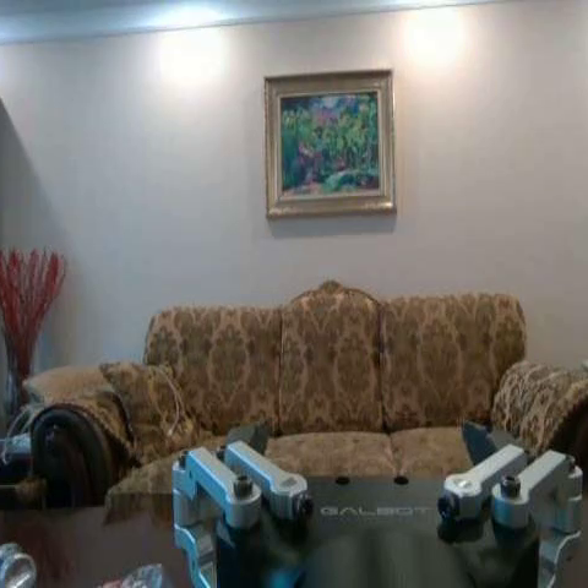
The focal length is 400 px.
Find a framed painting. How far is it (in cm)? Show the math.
Position in the image: (328, 121)
Endpoints: (265, 145), (392, 142)
Span in the image = √((392 − 265)² + (145 − 142)²) = 127 px
Physical span ≈ 76.0 cm
Depth = focal length × physical span / span in the image = 400 × 76.0 / 127 = 239.4 cm
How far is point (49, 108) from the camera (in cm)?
250.8
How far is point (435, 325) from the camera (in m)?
2.039
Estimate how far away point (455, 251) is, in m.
2.358
